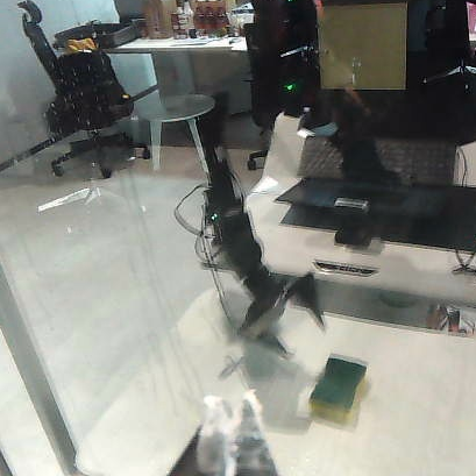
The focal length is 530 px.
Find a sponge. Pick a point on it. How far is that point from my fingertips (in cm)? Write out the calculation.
Where the fingertips would meet: at (235, 400), depth ≈ 9.6 cm
Sponge: at (339, 385), depth ≈ 90.3 cm
Ahead = object depth − fingertip depth = 90.3 − 9.6 = 80.7 cm
Right of the fingertips ≈ 10.2 cm
Down from the fingertips ≈ 28.8 cm
Straight-line distance = √(ahead² + right² + down²) = √(80.7² + 10.2² + 28.8²) = 86.3 cm
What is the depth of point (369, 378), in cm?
93.1
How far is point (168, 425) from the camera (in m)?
0.878
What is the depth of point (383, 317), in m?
1.076
